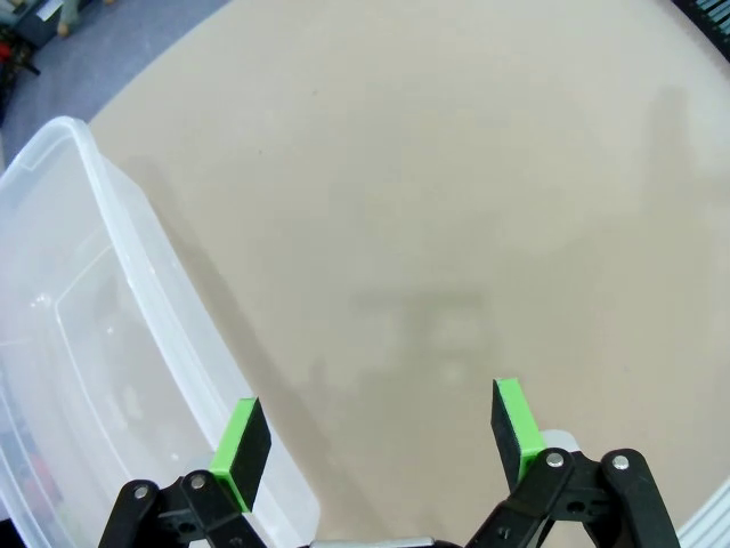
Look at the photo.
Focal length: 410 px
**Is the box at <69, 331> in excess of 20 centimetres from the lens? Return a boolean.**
true

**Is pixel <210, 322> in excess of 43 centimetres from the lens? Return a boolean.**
false

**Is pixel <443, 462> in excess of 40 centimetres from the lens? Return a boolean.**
false

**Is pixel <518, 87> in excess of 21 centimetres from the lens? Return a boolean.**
true

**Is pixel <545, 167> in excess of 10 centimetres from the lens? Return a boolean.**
true

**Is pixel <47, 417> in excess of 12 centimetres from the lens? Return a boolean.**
true

